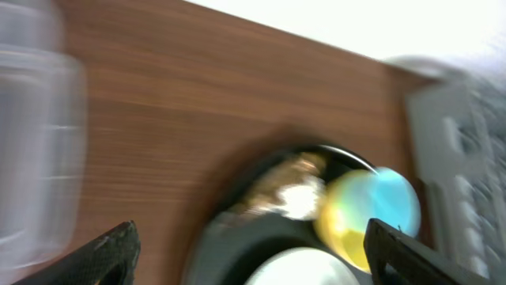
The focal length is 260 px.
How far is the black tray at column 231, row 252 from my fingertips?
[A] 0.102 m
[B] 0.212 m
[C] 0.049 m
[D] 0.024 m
[B] 0.212 m
